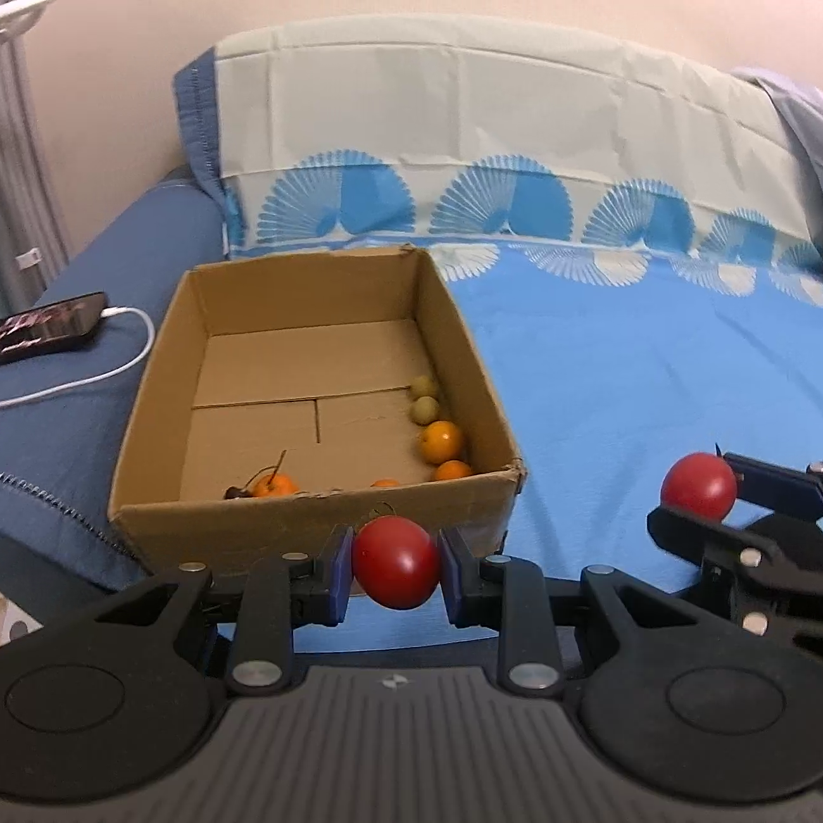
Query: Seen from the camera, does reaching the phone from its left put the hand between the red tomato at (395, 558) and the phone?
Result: no
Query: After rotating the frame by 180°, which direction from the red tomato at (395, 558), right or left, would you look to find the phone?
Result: right
